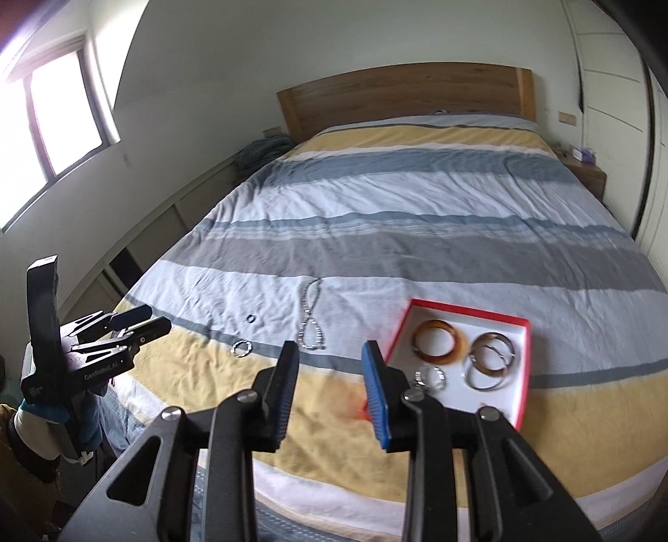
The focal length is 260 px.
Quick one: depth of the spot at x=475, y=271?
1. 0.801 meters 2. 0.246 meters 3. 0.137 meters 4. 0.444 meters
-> 4
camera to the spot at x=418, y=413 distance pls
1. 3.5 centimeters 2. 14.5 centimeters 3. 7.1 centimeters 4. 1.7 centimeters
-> 3
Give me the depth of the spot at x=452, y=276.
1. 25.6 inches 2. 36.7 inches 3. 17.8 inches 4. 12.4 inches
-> 3
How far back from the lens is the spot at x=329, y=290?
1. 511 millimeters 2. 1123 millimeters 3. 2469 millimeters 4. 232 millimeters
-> 1
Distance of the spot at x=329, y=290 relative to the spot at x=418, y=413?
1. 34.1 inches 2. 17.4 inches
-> 2
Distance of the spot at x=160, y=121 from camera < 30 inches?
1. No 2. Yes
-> 1
